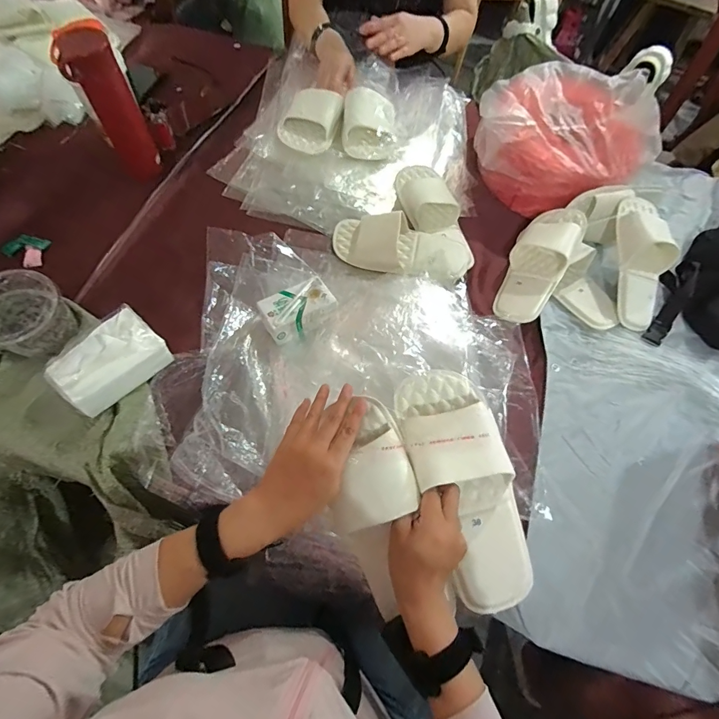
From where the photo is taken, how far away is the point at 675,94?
3.396 ft

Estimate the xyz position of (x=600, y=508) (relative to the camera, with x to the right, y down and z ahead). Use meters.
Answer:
(0.332, 0.205, 0.528)

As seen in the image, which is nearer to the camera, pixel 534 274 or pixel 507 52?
pixel 534 274

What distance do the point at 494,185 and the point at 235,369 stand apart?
0.603 m

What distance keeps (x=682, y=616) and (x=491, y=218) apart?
2.166 feet

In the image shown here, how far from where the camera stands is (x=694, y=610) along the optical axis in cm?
47.0

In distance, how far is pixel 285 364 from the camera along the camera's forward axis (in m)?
0.548

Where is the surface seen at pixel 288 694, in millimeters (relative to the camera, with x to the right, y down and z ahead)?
(-52, 245, 281)

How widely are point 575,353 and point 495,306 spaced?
0.488ft

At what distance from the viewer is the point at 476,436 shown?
419mm

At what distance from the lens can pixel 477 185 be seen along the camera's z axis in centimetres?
76.8

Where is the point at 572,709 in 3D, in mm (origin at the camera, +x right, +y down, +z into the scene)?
(437, 719, 788)

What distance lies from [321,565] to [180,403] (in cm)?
29.5

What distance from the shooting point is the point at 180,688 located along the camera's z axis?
26.4cm

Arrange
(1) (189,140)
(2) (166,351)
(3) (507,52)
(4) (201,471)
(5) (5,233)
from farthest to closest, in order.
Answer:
(3) (507,52)
(1) (189,140)
(5) (5,233)
(2) (166,351)
(4) (201,471)

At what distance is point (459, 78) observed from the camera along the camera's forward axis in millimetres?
1827

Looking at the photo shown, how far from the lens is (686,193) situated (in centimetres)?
77.2

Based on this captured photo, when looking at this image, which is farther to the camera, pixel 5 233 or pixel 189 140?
pixel 189 140

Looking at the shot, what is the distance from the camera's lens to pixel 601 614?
0.481 metres

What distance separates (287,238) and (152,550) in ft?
1.684

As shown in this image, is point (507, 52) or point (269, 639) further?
point (507, 52)

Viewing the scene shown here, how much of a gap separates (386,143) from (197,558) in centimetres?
74.7

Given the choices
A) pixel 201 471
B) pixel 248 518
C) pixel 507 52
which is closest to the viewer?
pixel 248 518
